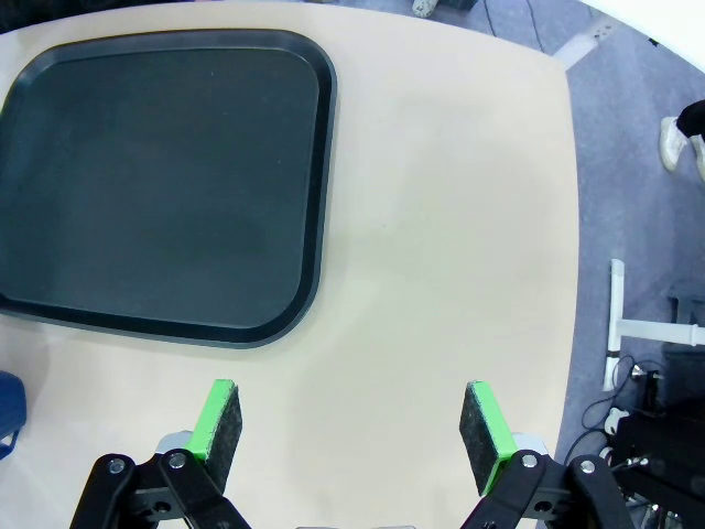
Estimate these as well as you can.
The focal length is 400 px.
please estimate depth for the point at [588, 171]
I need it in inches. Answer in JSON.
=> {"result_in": 50.7}
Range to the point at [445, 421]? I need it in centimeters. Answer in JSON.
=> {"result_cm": 31.6}
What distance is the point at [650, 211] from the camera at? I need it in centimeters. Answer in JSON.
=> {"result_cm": 132.3}
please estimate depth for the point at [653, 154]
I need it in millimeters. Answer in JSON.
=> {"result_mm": 1340}
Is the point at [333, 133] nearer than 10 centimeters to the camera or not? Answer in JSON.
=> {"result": false}
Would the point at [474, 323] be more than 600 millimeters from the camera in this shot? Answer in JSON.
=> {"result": false}
